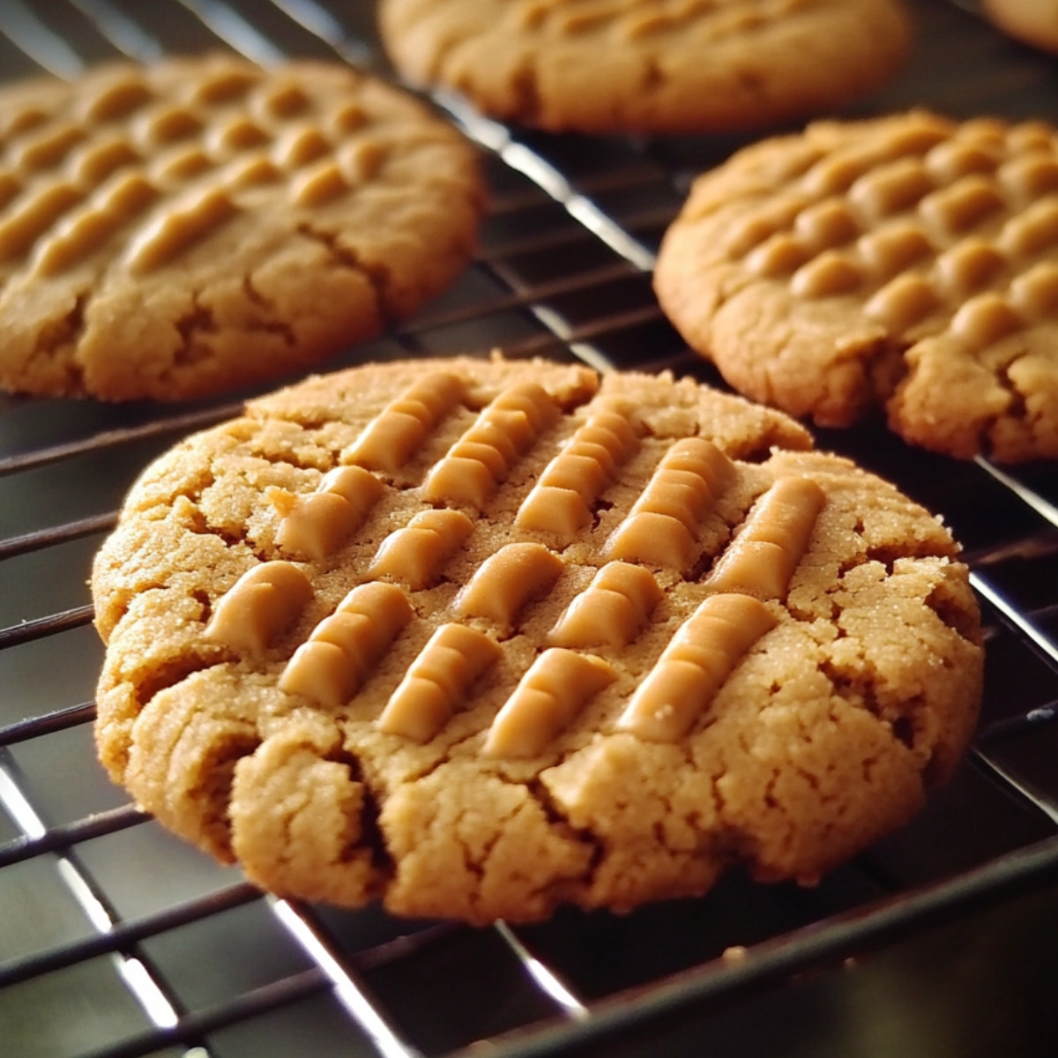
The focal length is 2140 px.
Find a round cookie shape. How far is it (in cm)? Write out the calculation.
Location: (524, 644)
Endpoints: (99, 625), (980, 657)
Size in the image = √((980 - 99)² + (657 - 625)²) = 882 px
Actual size ≈ 7.3 cm
Distance from the camera = focal length · actual size / size in the image = 2140 · 7.3 / 882 = 17.7 cm
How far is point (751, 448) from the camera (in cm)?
20.0
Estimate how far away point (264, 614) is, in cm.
17.7
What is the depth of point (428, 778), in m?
0.168
